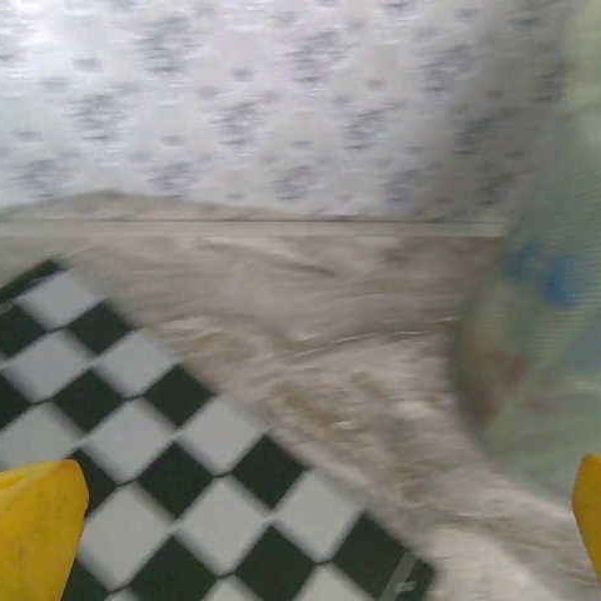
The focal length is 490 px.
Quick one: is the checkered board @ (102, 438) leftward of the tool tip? yep
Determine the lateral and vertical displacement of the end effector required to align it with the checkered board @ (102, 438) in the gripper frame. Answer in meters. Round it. Go 0.14 m to the left and 0.14 m down.
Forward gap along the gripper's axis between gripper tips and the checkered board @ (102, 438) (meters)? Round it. It's 0.17 m.
